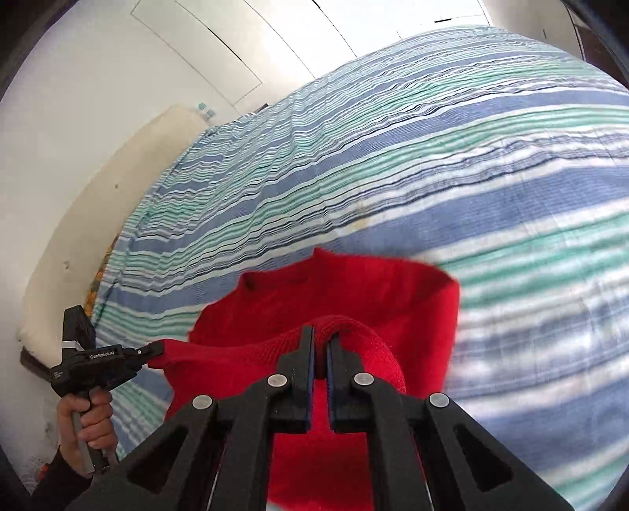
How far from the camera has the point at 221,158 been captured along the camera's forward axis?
0.95m

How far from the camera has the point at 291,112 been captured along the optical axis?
81.1 cm

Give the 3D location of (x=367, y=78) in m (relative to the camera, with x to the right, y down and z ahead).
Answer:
(0.165, -0.616, 0.593)

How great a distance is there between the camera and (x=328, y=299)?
23.6cm

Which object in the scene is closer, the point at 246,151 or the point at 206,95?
the point at 246,151

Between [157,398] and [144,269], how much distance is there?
1.470 ft

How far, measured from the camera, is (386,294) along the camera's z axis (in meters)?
0.20

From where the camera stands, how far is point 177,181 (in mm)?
890

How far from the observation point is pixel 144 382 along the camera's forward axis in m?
0.39

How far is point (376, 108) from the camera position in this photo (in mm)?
425

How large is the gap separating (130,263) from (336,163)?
0.72 meters

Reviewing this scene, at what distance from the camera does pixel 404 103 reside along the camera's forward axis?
0.37 metres

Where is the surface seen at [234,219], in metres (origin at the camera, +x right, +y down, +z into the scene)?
(-0.177, -0.109, 0.498)

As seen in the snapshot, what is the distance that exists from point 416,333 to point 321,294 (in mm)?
108

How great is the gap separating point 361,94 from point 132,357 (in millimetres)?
748

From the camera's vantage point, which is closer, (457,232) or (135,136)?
(457,232)

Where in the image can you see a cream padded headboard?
[98, 189]

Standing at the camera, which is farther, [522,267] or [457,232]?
[457,232]
